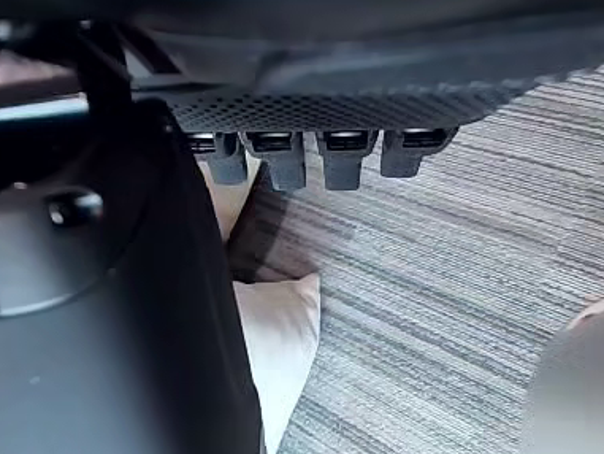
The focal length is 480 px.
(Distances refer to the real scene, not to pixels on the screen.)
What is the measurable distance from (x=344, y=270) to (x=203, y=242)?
58.0cm

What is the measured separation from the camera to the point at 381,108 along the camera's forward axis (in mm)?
78

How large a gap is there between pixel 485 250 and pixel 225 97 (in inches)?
21.47

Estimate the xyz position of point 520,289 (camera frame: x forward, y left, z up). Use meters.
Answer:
(0.540, -0.246, -0.071)

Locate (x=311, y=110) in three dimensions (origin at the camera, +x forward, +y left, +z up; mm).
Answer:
(76, -2, 18)

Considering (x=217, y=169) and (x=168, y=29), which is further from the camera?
(x=217, y=169)

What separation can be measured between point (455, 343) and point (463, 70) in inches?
21.49

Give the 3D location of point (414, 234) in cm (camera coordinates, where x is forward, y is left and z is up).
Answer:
(60.6, -14.2, -1.0)

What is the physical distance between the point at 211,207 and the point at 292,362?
49.9 cm

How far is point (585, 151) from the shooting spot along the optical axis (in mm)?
541

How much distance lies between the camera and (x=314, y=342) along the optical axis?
1.962 feet

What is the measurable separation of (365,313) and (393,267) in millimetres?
70

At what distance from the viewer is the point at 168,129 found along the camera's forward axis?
0.203 feet

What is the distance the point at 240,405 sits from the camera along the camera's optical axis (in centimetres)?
6.8

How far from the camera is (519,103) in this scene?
0.583 metres

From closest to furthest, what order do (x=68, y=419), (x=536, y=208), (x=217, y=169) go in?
(x=68, y=419) < (x=217, y=169) < (x=536, y=208)

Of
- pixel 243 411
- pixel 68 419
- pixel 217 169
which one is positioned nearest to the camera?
pixel 68 419

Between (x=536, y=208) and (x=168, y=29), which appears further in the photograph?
(x=536, y=208)

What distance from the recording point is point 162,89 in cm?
6.7

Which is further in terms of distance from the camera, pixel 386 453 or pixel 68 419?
pixel 386 453

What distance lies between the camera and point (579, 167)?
1.774 feet

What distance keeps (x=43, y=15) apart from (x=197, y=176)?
0.026m

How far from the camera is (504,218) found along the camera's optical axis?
1.848 feet
